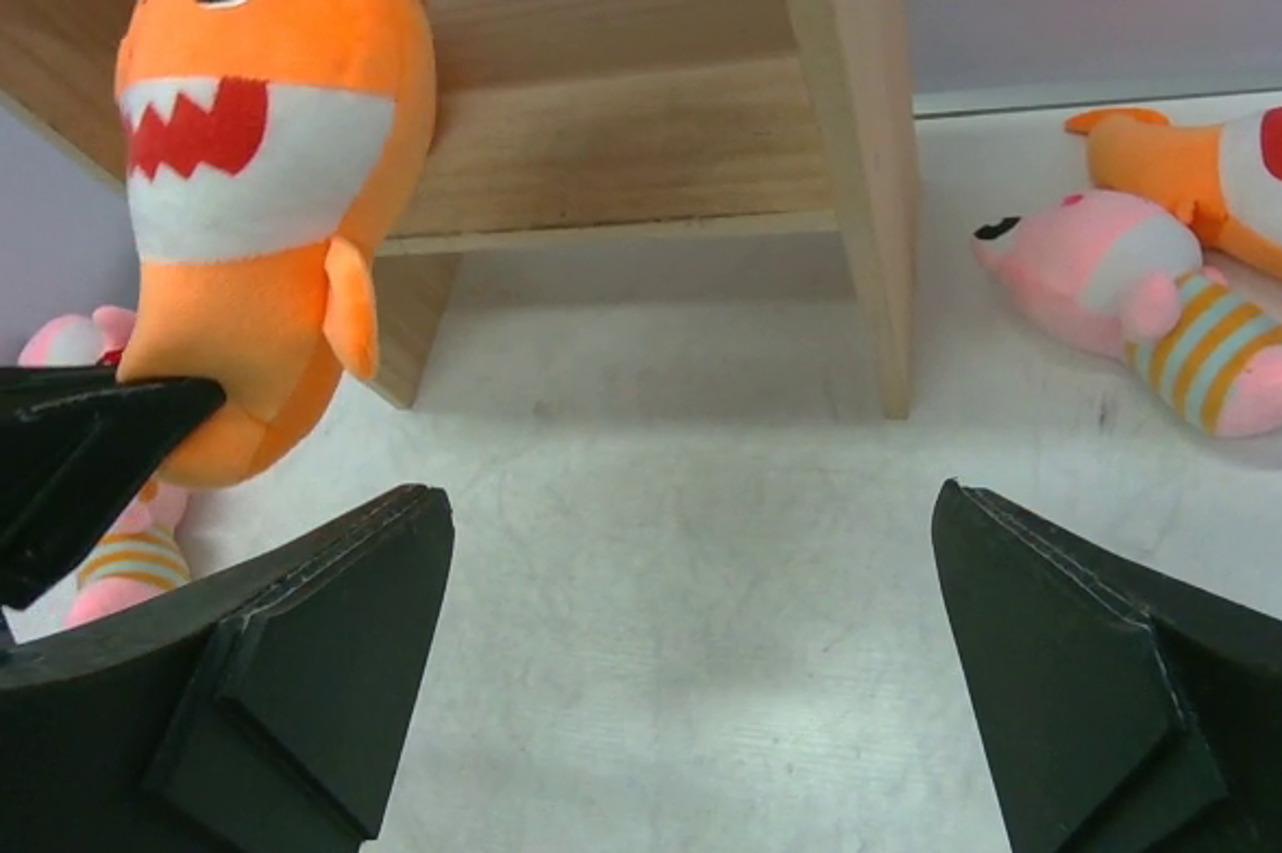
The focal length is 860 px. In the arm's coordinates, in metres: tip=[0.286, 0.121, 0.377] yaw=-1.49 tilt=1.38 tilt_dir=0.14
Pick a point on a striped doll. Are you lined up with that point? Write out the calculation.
Striped doll: pixel (1100, 268)
Where the gripper would land if lowered straight down: (903, 736)
Gap right in the image ≈ 0.142 m
Gap up in the image ≈ 0.225 m
Image right, in the arm's axes = (cos(yaw), sin(yaw)) = (cos(-1.49), sin(-1.49)) = (0.081, -0.997)
Image up, in the arm's axes = (-sin(yaw), cos(yaw)) = (0.997, 0.081)
Move = gap right * image right + gap up * image up = 0.142 * (0.081, -0.997) + 0.225 * (0.997, 0.081) = (0.236, -0.123) m
Goal = tip + move = (0.286, 0.121) + (0.236, -0.123) = (0.522, -0.002) m
Distance to move = sqrt(0.236^2 + (-0.123)^2) = 0.266 m
Lined up (within 0.02 m)? 0.266 >= 0.02, so no
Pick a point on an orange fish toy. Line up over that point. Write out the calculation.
Orange fish toy: pixel (277, 51)
Where the gripper would land if lowered straight down: (903, 736)
Gap right in the image ≈ -0.110 m
Gap up in the image ≈ 0.135 m
Image right, in the arm's axes = (cos(yaw), sin(yaw)) = (cos(-1.49), sin(-1.49)) = (0.081, -0.997)
Image up, in the arm's axes = (-sin(yaw), cos(yaw)) = (0.997, 0.081)
Move = gap right * image right + gap up * image up = -0.110 * (0.081, -0.997) + 0.135 * (0.997, 0.081) = (0.126, 0.121) m
Goal = tip + move = (0.286, 0.121) + (0.126, 0.121) = (0.412, 0.242) m
Distance to move = sqrt(0.126^2 + 0.121^2) = 0.175 m
Lined up before moving (within 0.02 m)? 0.175 >= 0.02, so no
